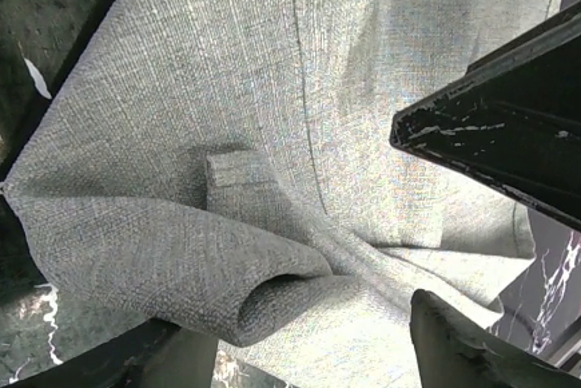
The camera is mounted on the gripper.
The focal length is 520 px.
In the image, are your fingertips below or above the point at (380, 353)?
In the image, the fingertips are above the point at (380, 353).
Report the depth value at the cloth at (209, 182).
I'd estimate 16.5 cm.
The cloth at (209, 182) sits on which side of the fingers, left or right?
The cloth at (209, 182)? left.
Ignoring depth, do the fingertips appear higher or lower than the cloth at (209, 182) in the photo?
In the photo, the fingertips appear lower than the cloth at (209, 182).
